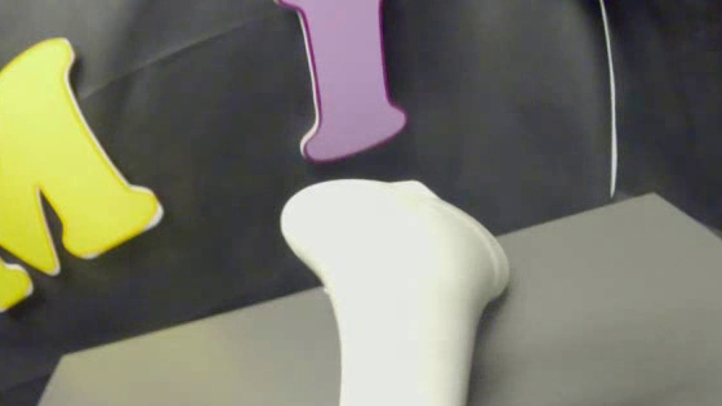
In the depth comparison of point (490, 0) and point (662, 364), the closer one is point (662, 364).
Measured from the camera, point (656, 230) is 0.225m away.
From the lens, point (199, 160) is about 0.469m away.
The camera sees point (293, 130) at a depth of 0.485m.
Point (368, 143) appears at a camera distance of 0.510m.
The distance between the camera and point (237, 232) comes out to 0.518m.
